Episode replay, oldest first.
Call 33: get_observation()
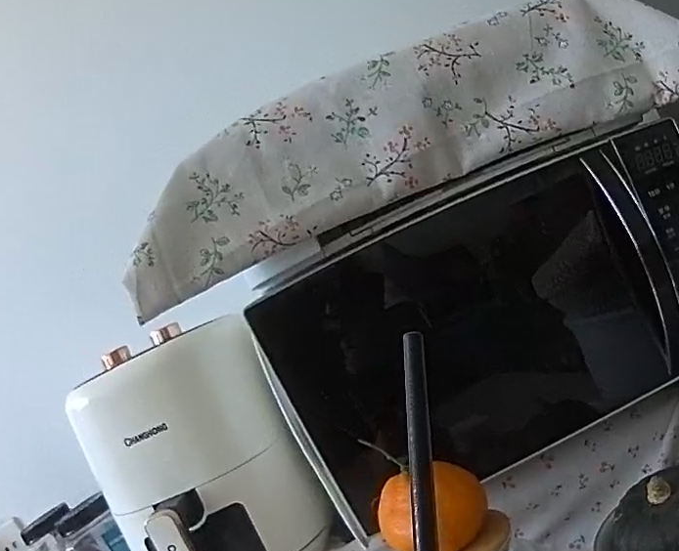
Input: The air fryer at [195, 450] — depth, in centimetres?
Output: 59 centimetres
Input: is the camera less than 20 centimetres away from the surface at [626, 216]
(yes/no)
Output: no
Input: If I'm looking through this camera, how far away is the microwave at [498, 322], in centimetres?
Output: 52 centimetres
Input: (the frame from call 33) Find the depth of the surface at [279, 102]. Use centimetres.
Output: 52 centimetres
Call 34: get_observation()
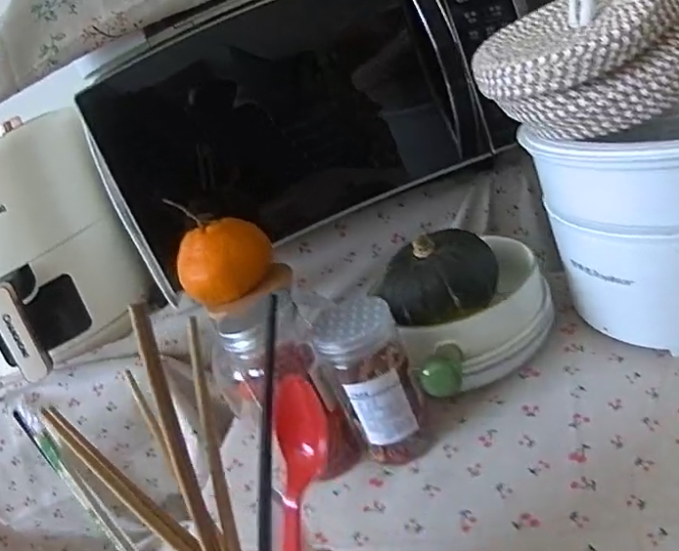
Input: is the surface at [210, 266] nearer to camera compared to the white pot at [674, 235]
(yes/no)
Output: no
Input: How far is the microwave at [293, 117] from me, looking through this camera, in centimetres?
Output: 60 centimetres
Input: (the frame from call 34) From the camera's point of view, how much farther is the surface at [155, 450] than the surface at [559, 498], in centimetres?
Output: 32 centimetres
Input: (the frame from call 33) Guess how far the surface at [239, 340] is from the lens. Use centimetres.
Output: 66 centimetres
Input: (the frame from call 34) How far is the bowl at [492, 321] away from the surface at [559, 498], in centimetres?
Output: 15 centimetres
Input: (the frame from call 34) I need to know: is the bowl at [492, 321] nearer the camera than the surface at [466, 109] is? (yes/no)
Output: yes
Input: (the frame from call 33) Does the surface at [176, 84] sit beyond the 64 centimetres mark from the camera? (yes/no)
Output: yes
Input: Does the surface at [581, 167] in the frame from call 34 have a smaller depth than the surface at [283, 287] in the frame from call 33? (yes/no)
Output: yes
